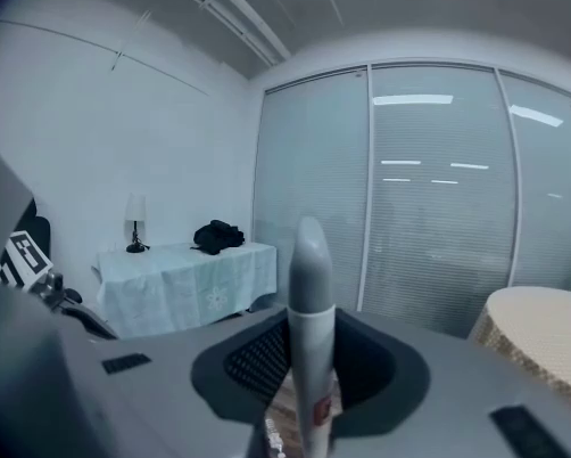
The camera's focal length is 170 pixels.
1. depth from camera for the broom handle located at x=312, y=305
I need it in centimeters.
7.9 cm
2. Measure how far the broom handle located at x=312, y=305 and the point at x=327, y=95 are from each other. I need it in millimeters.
1648 mm
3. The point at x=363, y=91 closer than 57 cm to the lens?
Nope
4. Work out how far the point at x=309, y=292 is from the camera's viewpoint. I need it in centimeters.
7.8 cm
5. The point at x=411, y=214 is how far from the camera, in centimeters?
93.0 cm
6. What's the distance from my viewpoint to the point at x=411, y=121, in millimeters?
867 mm
